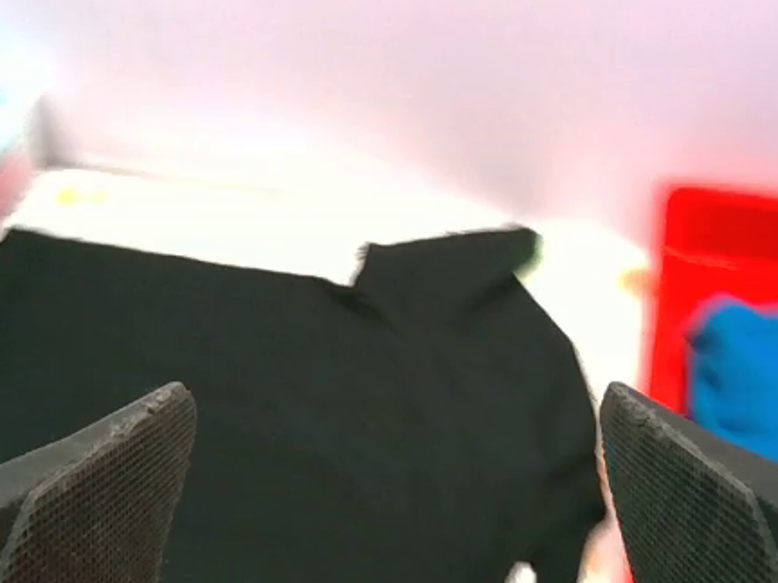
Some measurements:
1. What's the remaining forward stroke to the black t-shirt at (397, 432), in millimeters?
~212 millimeters.
